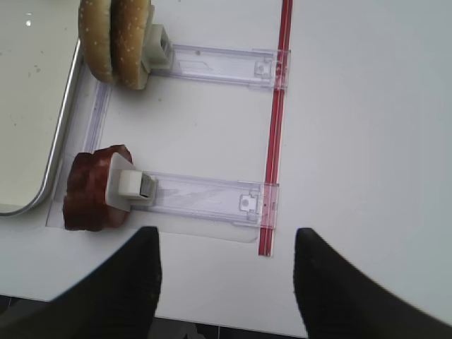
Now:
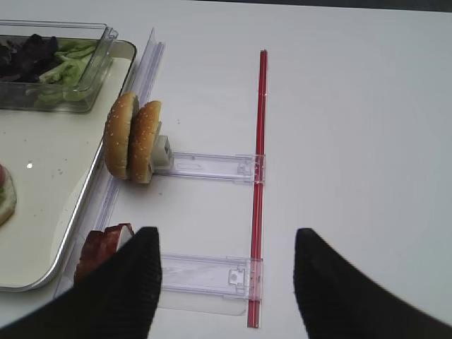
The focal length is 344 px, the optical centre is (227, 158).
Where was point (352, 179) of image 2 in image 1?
[397, 85]
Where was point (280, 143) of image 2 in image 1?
[311, 32]
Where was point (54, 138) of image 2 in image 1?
[23, 21]
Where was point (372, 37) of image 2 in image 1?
out of view
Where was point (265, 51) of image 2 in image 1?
out of view
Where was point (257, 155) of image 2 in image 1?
[280, 51]
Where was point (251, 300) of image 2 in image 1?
[263, 227]
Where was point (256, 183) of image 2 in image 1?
[277, 89]
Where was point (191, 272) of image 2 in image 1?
[197, 196]
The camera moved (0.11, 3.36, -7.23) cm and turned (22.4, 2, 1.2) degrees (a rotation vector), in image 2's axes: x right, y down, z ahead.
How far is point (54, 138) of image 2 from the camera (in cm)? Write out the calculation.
In image 1: (23, 21)
Lens distortion: small
Without the rotation = (23, 21) rotated by (-22.4, -2, -1.2) degrees = (20, 165)
Parallax in x = 20 - 54 = -34 px
Pixels from centre = 20 - 227 = -207 px
Depth = (focal length * move right - pixels from centre * move ahead) / parallax = (344 * 0.11 - (-207) * (-7.23)) / (-34) = (37.84 - 1496.61) / (-34) = -1458.77 / (-34) = 42.9 cm
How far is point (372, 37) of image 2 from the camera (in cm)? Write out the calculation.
In image 1: out of view, so can't triangulate
Estimated depth ≈ 55.6 cm
